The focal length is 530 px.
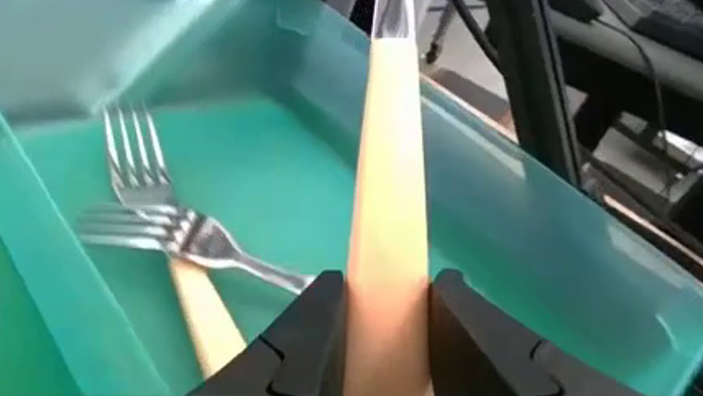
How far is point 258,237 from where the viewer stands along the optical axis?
22.7cm

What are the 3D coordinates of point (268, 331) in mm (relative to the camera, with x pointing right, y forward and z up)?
(-12, 77, -19)

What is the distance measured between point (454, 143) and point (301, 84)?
0.320 feet

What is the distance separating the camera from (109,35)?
225 mm

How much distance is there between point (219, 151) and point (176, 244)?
74 millimetres

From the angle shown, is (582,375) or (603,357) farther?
(603,357)

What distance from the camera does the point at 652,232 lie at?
0.356m

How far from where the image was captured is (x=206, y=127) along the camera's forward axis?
0.271 meters

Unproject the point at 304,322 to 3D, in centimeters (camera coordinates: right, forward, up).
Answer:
(-0.7, 8.0, -1.9)

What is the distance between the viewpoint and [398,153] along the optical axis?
0.395 feet

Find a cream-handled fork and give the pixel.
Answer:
(388, 219)

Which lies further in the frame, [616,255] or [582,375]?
[616,255]

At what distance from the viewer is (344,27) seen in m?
0.278

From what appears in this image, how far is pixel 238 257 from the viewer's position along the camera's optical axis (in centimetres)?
20.3

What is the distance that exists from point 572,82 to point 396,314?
1.704 feet

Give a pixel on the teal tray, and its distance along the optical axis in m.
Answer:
(574,262), 0.232 m

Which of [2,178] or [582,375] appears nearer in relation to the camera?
[582,375]

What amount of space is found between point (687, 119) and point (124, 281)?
1.825 feet

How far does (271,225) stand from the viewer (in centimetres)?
23.6
